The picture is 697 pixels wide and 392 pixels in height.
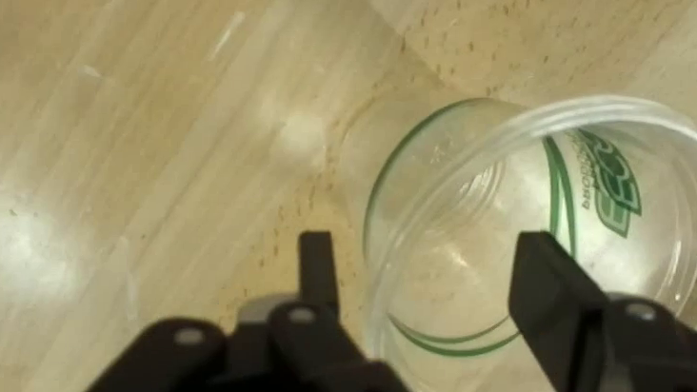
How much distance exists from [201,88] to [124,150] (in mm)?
33

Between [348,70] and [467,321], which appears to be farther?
[467,321]

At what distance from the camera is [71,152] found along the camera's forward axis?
0.229 m

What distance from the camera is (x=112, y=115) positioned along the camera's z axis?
0.228 meters

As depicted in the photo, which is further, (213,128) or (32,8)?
(213,128)

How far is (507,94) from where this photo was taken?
26.1 centimetres

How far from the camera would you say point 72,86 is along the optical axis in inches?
8.77

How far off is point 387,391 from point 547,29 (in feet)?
0.639

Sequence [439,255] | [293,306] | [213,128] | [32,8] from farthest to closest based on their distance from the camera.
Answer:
1. [439,255]
2. [213,128]
3. [32,8]
4. [293,306]

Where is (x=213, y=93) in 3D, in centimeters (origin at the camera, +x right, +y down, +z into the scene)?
(-4.5, -3.4, 23.4)

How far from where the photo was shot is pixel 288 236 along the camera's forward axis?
257 millimetres

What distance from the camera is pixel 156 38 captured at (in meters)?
0.225

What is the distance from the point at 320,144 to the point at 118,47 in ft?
0.243

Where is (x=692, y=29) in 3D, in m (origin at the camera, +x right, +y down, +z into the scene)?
(0.126, -0.061, 0.271)

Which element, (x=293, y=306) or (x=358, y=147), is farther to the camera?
(x=358, y=147)

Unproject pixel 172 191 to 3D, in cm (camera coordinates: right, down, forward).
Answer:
(-6.1, -0.1, 24.1)

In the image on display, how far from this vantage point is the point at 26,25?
21.4cm

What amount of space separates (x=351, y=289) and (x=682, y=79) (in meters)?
0.149

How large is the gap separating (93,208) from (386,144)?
4.13 inches

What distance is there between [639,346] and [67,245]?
0.189 meters

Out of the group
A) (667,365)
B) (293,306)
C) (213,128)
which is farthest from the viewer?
(213,128)

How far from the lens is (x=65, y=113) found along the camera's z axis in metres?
0.225

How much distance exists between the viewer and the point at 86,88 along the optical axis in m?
0.224
